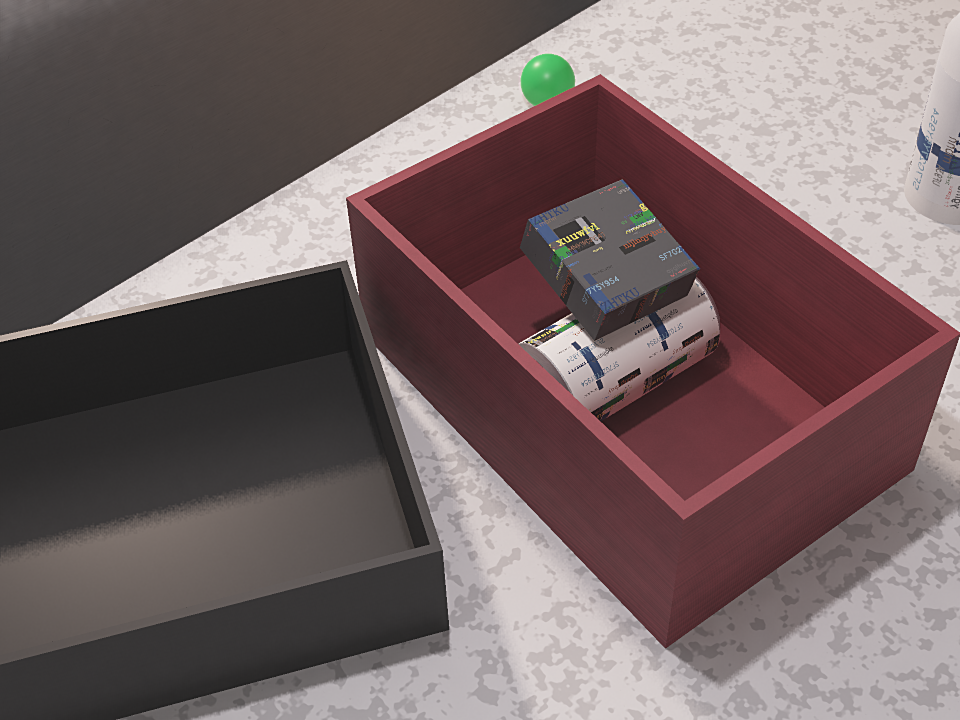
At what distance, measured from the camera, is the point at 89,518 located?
2.622ft

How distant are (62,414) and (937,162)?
0.610m

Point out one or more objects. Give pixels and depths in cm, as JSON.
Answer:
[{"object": "ball", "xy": [546, 78], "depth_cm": 102.6}]

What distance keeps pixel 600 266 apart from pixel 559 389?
11.3cm

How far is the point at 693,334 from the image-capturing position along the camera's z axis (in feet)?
2.693

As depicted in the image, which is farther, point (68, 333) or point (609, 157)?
point (609, 157)

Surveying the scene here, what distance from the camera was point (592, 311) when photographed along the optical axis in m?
0.778

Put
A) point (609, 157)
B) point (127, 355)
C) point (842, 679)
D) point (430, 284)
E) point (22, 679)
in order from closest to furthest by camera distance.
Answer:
point (22, 679) → point (842, 679) → point (430, 284) → point (127, 355) → point (609, 157)

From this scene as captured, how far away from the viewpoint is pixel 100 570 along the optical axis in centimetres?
77.4

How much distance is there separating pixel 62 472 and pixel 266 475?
126 millimetres

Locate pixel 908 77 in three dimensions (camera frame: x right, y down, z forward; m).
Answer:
(0.342, -0.226, 1.073)

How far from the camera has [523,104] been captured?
1064 millimetres

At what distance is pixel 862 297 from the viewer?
0.762 metres

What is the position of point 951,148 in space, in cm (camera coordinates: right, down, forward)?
(32.0, -14.4, 91.2)

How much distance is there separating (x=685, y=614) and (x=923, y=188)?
40.1cm

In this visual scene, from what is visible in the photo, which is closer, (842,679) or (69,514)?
(842,679)

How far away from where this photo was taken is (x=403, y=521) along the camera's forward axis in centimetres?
79.1

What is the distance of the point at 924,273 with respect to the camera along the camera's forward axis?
0.923 m
